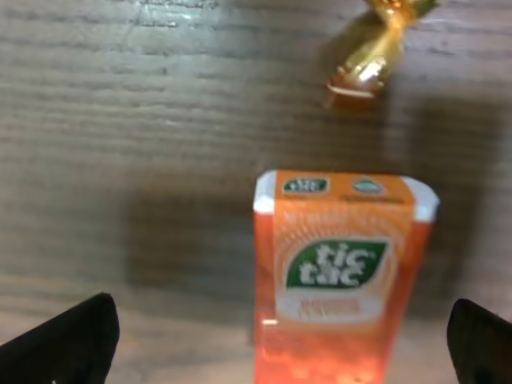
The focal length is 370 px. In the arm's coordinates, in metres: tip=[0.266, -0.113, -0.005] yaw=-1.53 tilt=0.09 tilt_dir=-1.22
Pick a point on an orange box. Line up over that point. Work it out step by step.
Orange box: pixel (344, 224)
Going straight down, the gripper lands at: (275, 320)
Offset right in the picture ≈ 0.015 m
Offset up in the picture ≈ 0.032 m
Picture right, in the arm's axes = (cos(yaw), sin(yaw)) = (cos(-1.53), sin(-1.53)) = (0.041, -0.999)
Picture up, in the arm's axes = (-sin(yaw), cos(yaw)) = (0.999, 0.041)
Move = offset right × picture right + offset up × picture up = 0.015 × (0.041, -0.999) + 0.032 × (0.999, 0.041) = (0.033, -0.014) m
Target = tip + move = (0.266, -0.113) + (0.033, -0.014) = (0.299, -0.127) m
Length of the move = √(0.033² + (-0.014)²) = 0.036 m
Already lined up (within 0.02 m)? 0.036 ≥ 0.02, so no
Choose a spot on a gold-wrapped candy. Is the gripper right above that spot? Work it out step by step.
Gold-wrapped candy: pixel (401, 1)
Going straight down, the gripper lands at: (275, 320)
Offset right in the picture ≈ 0.026 m
Offset up in the picture ≈ 0.075 m
Picture right, in the arm's axes = (cos(yaw), sin(yaw)) = (cos(-1.53), sin(-1.53)) = (0.041, -0.999)
Picture up, in the arm's axes = (-sin(yaw), cos(yaw)) = (0.999, 0.041)
Move = offset right × picture right + offset up × picture up = 0.026 × (0.041, -0.999) + 0.075 × (0.999, 0.041) = (0.076, -0.023) m
Target = tip + move = (0.266, -0.113) + (0.076, -0.023) = (0.342, -0.136) m
Length of the move = √(0.076² + (-0.023)²) = 0.079 m
Lined up (within 0.02 m)? 0.079 ≥ 0.02, so no
